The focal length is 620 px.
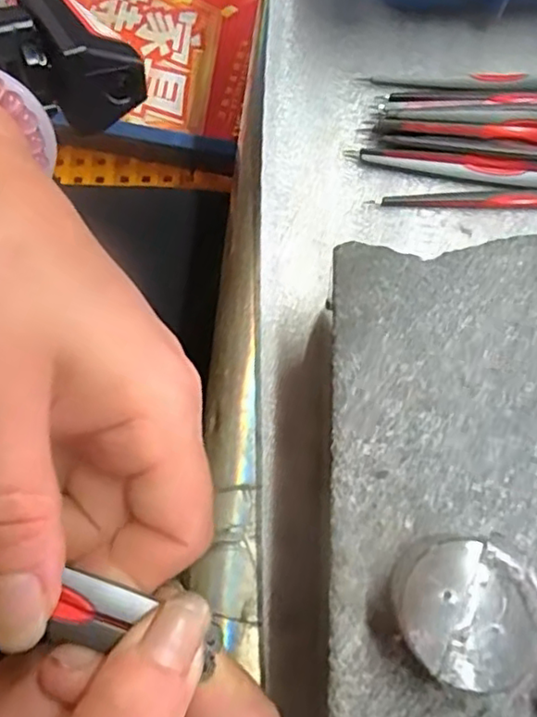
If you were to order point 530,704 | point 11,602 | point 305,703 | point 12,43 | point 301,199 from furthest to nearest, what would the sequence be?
point 301,199, point 305,703, point 12,43, point 530,704, point 11,602

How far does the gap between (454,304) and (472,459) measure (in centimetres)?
4.8

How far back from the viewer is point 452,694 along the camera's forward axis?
0.178 meters

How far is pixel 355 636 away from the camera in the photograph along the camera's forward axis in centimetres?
18.2

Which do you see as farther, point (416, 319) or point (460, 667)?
point (416, 319)

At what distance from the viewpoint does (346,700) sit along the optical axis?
0.586 feet

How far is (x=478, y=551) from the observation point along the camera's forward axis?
0.544 feet

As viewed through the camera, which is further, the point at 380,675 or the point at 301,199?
the point at 301,199

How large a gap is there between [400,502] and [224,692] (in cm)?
6.8

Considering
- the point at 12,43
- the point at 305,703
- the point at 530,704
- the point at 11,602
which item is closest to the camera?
the point at 11,602

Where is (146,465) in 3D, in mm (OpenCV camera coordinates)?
(-30, 25, 156)

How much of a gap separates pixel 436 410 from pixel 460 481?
2.1 cm

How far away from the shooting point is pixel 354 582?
184mm

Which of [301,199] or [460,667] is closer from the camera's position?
[460,667]

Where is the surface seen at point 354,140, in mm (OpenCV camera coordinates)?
(39, -101, 273)

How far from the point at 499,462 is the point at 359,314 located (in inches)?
2.38

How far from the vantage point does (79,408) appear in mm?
152

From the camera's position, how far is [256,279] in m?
0.260

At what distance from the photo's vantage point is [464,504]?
188 millimetres

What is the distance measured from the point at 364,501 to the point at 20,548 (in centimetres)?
9.5

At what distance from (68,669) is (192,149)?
43.4 cm

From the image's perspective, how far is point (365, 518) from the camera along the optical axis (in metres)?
0.188

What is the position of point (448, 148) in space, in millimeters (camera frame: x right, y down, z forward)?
(80, -95, 267)
